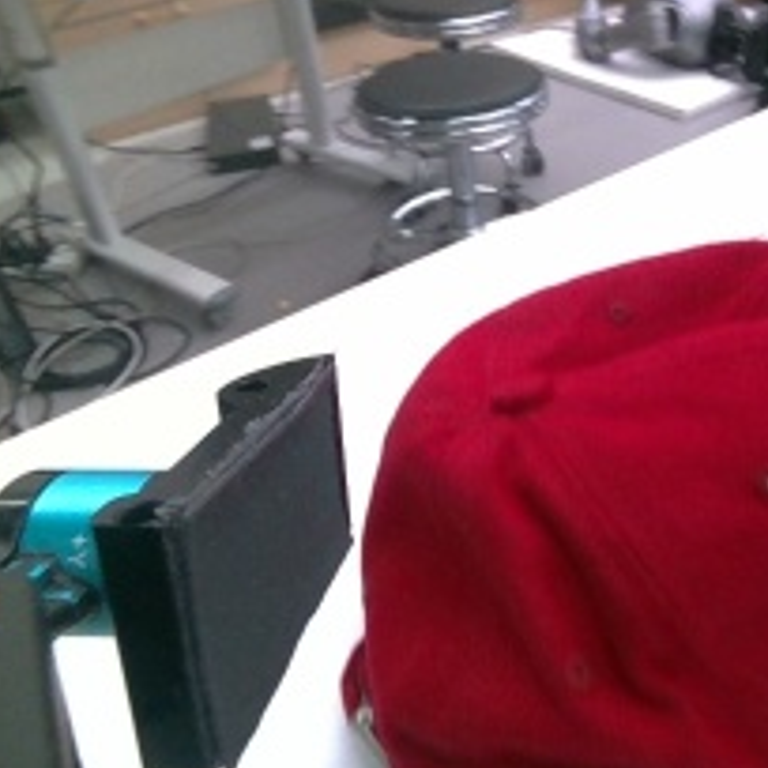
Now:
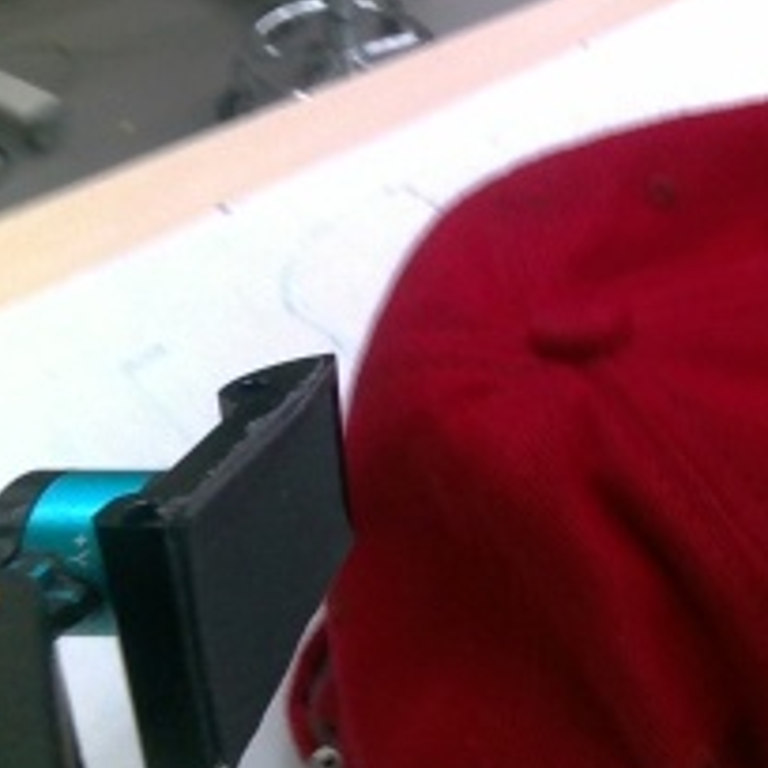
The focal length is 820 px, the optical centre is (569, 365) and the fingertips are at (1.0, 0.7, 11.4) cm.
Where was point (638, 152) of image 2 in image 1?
[601, 286]
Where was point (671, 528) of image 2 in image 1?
[560, 516]
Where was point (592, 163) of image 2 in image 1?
[566, 295]
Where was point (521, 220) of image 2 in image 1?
[507, 334]
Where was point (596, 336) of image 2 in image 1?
[526, 396]
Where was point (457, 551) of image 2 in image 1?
[439, 547]
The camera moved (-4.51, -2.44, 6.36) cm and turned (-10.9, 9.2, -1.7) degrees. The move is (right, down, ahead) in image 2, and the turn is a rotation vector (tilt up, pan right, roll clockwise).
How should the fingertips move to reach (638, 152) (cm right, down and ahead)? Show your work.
Same point in image 1: (601, 286)
Lens distortion: small
Corrected for the turn = (601, 286) rotated by (10.9, -9.2, 1.7) degrees = (472, 121)
Shift in x = 472 - 638 = -166 px
Pixels from centre = 472 - 569 = -97 px
Depth = (focal length · move right - pixels from centre · move ahead) / shift = (820 · (-4.51) - (-97) · 6.36) / (-166) = (-3698.2 - (-616.92)) / (-166) = -3081.28 / (-166) = 18.6 cm
Right of the camera = (x - centre x) · depth / focal length = (638 - 569) · 18.6 / 820 = 1.6 cm
Down from the camera = (y - centre y) · depth / focal length = (152 - 365) · 18.6 / 820 = -4.8 cm
Offset = (right, down, depth) - fingertips = (1.6, -4.8, 18.6) - (1.0, 0.7, 11.4) = (0.6, -5.5, 7.2) cm
Would closing now pinch that exact spot? no
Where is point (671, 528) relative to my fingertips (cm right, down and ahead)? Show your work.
Same point in image 1: (560, 516)
Lens distortion: small
Corrected for the turn = (560, 516) rotated by (10.9, -9.2, 1.7) degrees = (426, 357)
Shift in x = 426 - 671 = -245 px
Pixels from centre = 426 - 569 = -143 px
Depth = (focal length · move right - pixels from centre · move ahead) / shift = (820 · (-4.51) - (-143) · 6.36) / (-245) = (-3698.2 - (-909.48)) / (-245) = -2788.72 / (-245) = 11.4 cm
Right of the camera = (x - centre x) · depth / focal length = (671 - 569) · 11.4 / 820 = 1.4 cm
Down from the camera = (y - centre y) · depth / focal length = (528 - 365) · 11.4 / 820 = 2.3 cm
Offset = (right, down, depth) - fingertips = (1.4, 2.3, 11.4) - (1.0, 0.7, 11.4) = (0.4, 1.6, 0.0) cm
Would closing now pinch that exact spot? maybe
